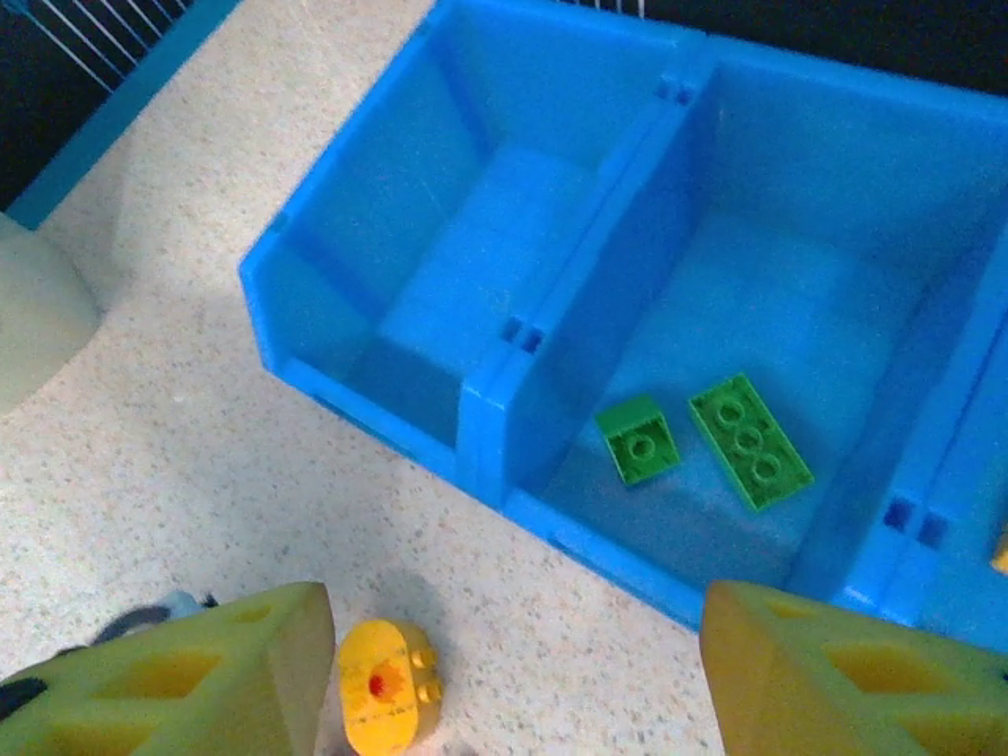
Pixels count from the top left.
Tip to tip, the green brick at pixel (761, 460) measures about 6 cm.
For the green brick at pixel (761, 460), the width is 3 cm.
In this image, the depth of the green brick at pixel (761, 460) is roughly 30 cm.
